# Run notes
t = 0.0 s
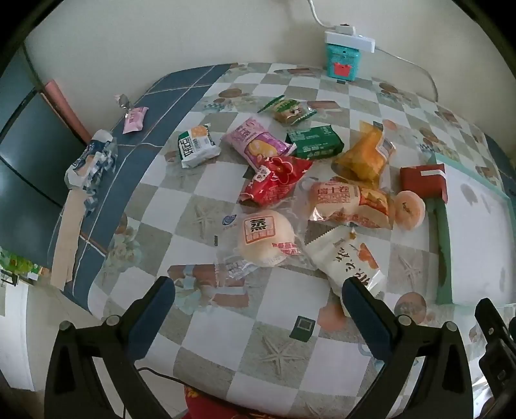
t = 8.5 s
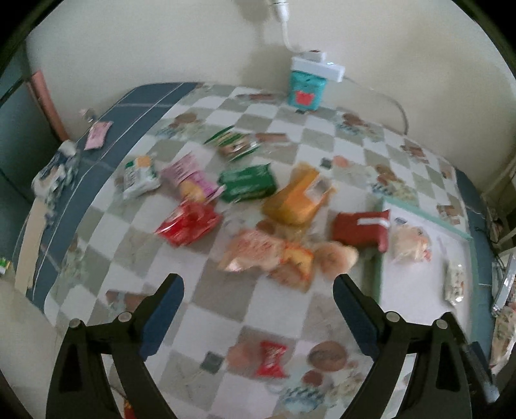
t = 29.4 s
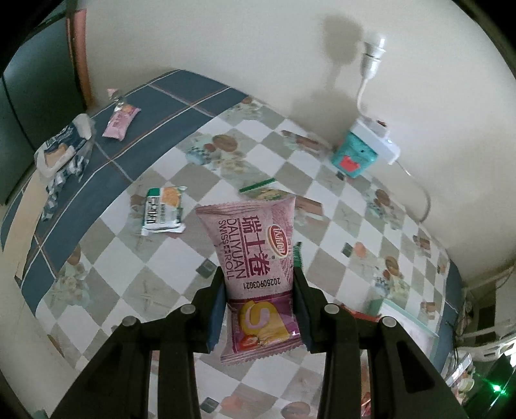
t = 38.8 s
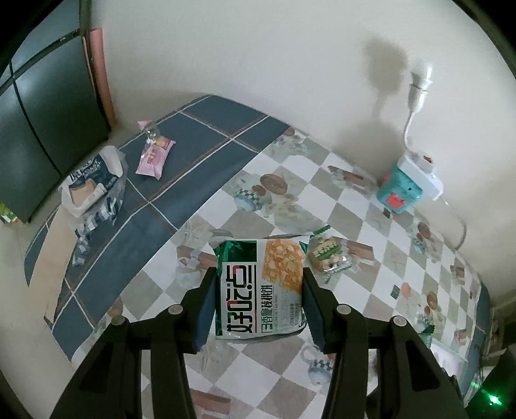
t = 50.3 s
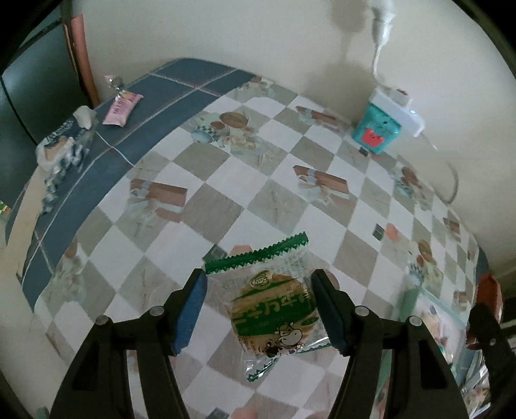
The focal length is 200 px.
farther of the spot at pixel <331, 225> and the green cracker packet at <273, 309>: The spot at pixel <331, 225>.
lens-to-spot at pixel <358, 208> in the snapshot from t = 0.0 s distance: 179mm.
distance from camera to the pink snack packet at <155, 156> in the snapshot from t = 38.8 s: 311mm.
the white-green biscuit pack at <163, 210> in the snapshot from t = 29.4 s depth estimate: 248mm.
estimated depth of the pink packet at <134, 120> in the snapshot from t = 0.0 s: 334mm.
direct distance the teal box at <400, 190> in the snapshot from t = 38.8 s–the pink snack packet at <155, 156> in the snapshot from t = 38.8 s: 472mm.
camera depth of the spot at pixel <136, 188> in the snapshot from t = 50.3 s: 236mm.
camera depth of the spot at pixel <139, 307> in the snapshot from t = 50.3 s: 181mm.
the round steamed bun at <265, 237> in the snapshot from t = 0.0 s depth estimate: 168mm.
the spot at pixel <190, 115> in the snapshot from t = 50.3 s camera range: 304mm.
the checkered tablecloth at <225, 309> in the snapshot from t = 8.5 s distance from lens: 203mm.
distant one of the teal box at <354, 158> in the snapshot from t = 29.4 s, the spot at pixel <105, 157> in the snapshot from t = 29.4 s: The teal box at <354, 158> in the snapshot from t = 29.4 s.
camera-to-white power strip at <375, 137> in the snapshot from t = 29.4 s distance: 312mm.
